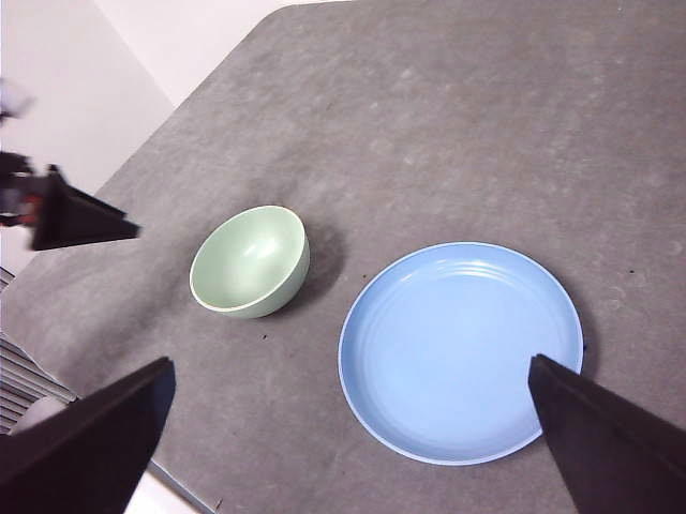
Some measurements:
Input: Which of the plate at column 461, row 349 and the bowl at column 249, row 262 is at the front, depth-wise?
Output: the plate
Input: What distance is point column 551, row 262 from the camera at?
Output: roughly 43.8 cm
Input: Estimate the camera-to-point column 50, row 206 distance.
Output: roughly 39.8 cm
